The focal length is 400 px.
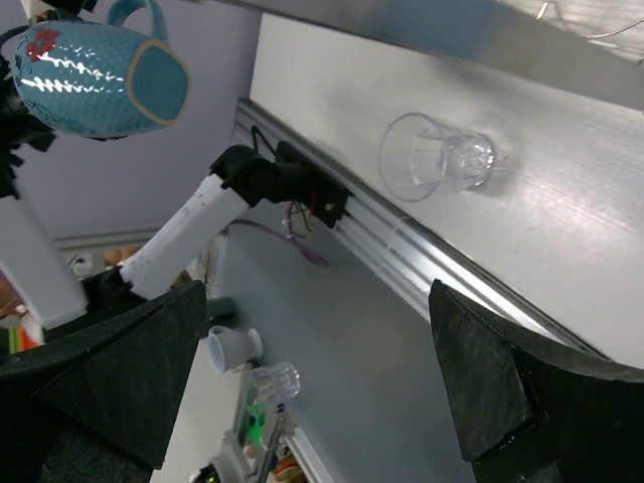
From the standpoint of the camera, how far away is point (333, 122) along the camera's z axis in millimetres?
592

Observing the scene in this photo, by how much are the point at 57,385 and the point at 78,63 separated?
0.834 ft

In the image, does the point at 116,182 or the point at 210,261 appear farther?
the point at 210,261

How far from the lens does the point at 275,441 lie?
2.784 ft

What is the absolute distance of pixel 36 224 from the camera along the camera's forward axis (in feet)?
1.350

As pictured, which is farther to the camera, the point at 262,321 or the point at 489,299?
the point at 262,321

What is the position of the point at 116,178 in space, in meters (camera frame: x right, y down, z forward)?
(-0.418, -0.119, 0.769)

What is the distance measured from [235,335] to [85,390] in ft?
2.680

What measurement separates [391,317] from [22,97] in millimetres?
449

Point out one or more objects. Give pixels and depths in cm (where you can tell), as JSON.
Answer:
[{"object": "held mug", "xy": [102, 82], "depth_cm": 24.9}, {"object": "glass", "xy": [438, 155]}]

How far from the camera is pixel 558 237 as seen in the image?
1.174ft

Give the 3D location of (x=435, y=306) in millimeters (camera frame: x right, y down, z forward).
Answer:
(37, 24, 139)

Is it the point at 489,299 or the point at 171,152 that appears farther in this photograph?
the point at 171,152

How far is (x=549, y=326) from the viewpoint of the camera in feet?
1.220

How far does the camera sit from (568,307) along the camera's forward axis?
35.8cm

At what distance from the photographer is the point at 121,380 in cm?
9.0

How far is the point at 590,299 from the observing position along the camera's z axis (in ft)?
1.125

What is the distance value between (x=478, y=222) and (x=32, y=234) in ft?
1.528
